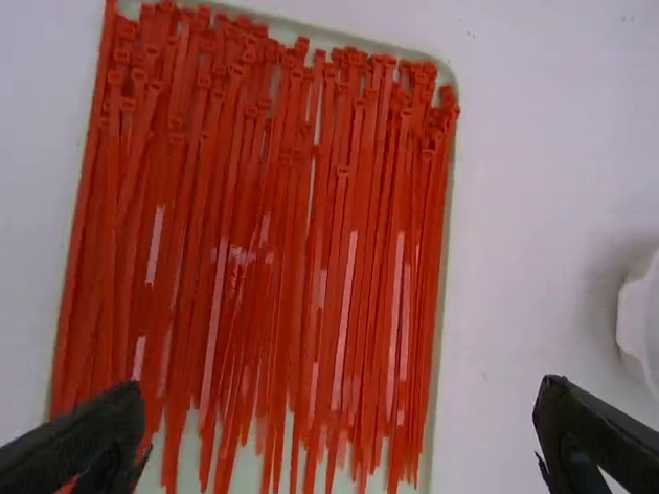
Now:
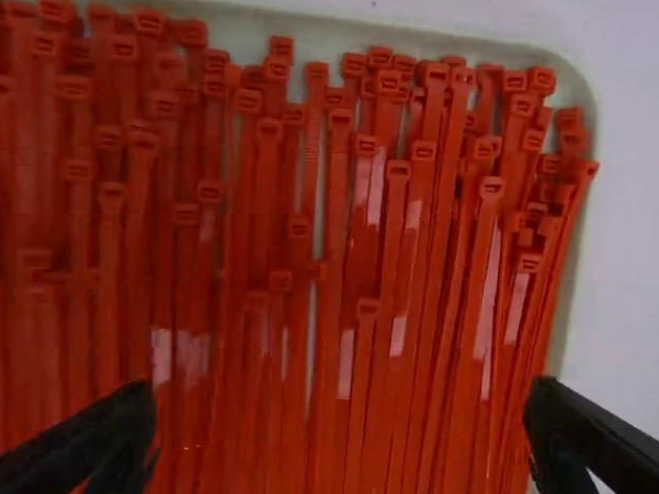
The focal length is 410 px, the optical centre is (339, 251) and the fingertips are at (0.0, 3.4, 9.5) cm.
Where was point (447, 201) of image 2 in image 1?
[384, 120]
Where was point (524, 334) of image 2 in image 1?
[429, 191]
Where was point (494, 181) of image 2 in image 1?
[407, 110]
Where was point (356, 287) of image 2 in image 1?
[337, 157]
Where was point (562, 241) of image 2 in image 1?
[444, 146]
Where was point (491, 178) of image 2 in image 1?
[406, 108]
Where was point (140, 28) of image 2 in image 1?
[240, 24]
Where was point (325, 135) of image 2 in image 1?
[323, 84]
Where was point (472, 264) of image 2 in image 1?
[398, 151]
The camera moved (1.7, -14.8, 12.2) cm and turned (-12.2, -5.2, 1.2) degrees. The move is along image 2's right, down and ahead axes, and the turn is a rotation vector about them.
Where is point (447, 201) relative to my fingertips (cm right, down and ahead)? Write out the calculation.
In image 1: (384, 120)
Lens distortion: small
Without the rotation = (384, 120) rotated by (12.2, 5.2, -1.2) degrees = (425, 11)
Parallax in y = 11 − 201 = -190 px
Pixels from centre = 11 − 251 = -240 px
Depth = (focal length × move down − pixels from centre × move ahead) ÷ parallax = (410 × (-14.8) − (-240) × 12.2) ÷ (-190) = (-6068 − (-2928)) ÷ (-190) = -3140 ÷ (-190) = 16.5 cm
Right of the camera = (x − centre x) × depth ÷ focal length = (447 − 339) × 16.5 ÷ 410 = 4.3 cm
Down from the camera = (y − centre y) × depth ÷ focal length = (201 − 251) × 16.5 ÷ 410 = -2.0 cm
Offset = (right, down, depth) − fingertips = (4.3, -2.0, 16.5) − (0.0, 3.4, 9.5) = (4.3, -5.4, 7.0) cm
Between the fingers? no
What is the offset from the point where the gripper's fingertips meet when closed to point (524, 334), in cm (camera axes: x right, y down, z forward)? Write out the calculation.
In image 1: (429, 191)
Lens distortion: small
Without the rotation = (429, 191) rotated by (12.2, 5.2, -1.2) degrees = (473, 92)
Parallax in y = 92 − 334 = -242 px
Pixels from centre = 92 − 251 = -159 px
Depth = (focal length × move down − pixels from centre × move ahead) ÷ parallax = (410 × (-14.8) − (-159) × 12.2) ÷ (-242) = (-6068 − (-1939.8)) ÷ (-242) = -4128.2 ÷ (-242) = 17.1 cm
Right of the camera = (x − centre x) × depth ÷ focal length = (524 − 339) × 17.1 ÷ 410 = 7.7 cm
Down from the camera = (y − centre y) × depth ÷ focal length = (334 − 251) × 17.1 ÷ 410 = 3.5 cm
Offset = (right, down, depth) − fingertips = (7.7, 3.5, 17.1) − (0.0, 3.4, 9.5) = (7.7, 0.1, 7.6) cm
Between the fingers? no
